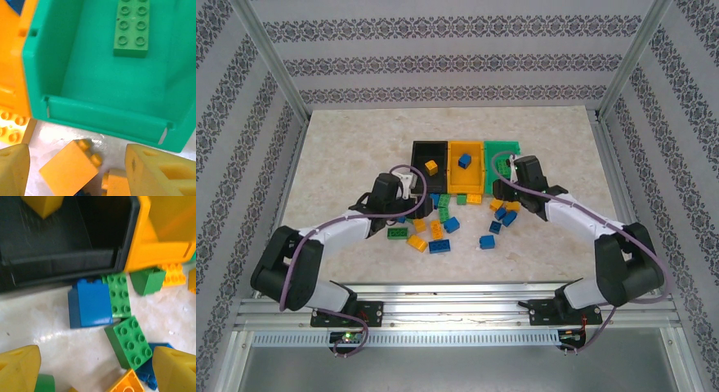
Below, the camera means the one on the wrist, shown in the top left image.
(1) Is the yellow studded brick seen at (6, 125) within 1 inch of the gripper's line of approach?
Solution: nope
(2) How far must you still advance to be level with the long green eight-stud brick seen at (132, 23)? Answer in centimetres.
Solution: around 12.1 centimetres
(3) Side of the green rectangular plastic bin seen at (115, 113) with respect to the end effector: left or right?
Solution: right
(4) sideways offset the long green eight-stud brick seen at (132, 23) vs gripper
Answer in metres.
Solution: 0.054 metres right
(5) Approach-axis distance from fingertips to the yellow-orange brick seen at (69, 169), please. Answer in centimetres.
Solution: around 3.6 centimetres
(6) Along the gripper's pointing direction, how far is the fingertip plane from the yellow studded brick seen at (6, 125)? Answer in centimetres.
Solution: around 7.8 centimetres
